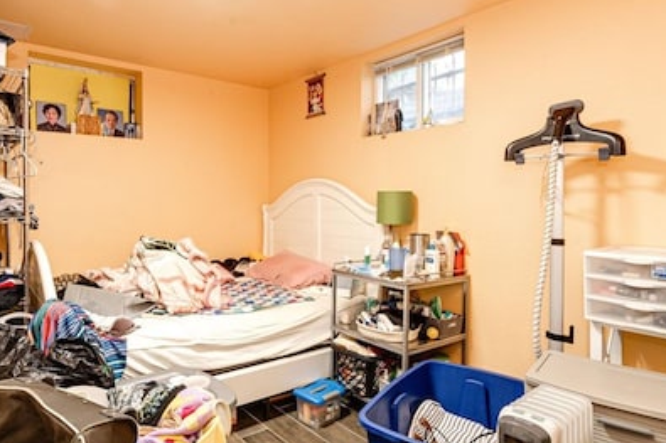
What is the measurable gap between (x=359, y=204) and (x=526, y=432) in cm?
219

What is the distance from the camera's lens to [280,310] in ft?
8.91

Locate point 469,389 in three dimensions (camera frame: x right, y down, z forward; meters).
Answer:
(0.61, 0.77, 2.17)

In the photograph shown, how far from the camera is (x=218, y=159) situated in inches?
159

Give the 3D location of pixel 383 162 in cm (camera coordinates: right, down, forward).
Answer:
(34, -43, 329)

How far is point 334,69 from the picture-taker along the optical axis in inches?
143

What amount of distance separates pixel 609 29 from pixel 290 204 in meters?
2.52

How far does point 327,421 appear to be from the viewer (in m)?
2.57

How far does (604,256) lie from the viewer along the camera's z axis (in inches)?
76.9

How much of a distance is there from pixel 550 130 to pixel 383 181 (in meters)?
1.27

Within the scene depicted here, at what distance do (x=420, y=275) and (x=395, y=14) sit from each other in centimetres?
154

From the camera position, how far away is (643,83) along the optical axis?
2.18 meters

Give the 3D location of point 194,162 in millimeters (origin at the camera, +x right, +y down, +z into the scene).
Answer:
(-1243, -528, 3886)

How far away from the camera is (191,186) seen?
387 cm

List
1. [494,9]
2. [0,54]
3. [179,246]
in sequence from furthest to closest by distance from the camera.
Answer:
[179,246] → [494,9] → [0,54]

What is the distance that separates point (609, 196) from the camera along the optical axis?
7.57ft

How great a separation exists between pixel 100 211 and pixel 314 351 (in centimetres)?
199

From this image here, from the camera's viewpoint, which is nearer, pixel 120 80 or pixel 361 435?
pixel 361 435

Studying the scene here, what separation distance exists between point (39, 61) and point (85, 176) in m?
0.89

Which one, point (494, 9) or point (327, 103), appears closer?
point (494, 9)

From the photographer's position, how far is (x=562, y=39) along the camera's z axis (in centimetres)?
241

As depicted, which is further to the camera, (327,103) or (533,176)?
(327,103)

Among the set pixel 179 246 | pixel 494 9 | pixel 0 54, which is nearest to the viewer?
pixel 0 54
